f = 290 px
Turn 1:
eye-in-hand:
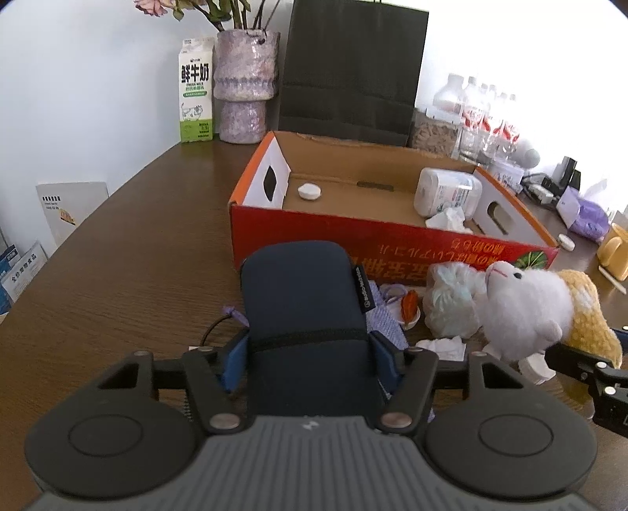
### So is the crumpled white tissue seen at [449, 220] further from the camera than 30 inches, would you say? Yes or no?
no

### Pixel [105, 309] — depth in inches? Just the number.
8.3

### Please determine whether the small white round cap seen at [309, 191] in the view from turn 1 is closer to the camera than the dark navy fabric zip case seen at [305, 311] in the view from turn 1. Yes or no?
no

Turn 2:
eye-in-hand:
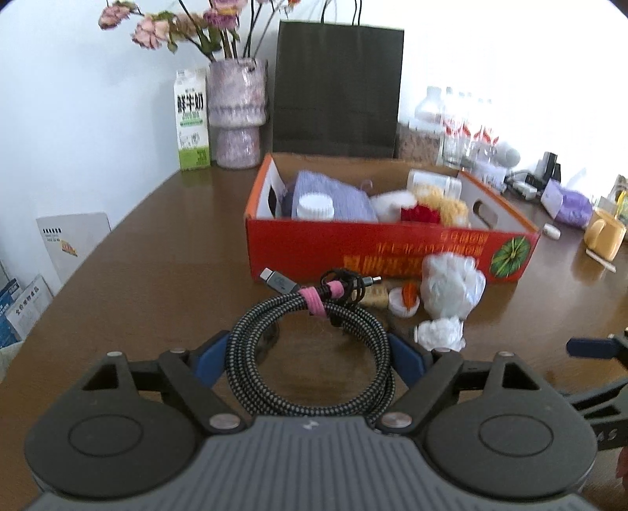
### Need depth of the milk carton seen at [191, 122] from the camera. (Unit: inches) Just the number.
21.7

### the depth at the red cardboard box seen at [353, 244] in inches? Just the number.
10.3

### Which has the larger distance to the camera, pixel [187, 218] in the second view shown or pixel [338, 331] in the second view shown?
pixel [187, 218] in the second view shown

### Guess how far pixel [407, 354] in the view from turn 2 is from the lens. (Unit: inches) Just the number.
4.8

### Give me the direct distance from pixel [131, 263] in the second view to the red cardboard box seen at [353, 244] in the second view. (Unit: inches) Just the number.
10.3

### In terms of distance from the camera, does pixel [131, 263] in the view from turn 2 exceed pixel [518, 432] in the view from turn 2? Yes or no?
yes

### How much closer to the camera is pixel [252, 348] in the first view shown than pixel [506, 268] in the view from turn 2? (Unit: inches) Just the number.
5.9

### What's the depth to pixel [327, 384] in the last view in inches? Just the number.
7.9

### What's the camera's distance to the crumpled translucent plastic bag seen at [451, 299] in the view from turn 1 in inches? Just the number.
7.7

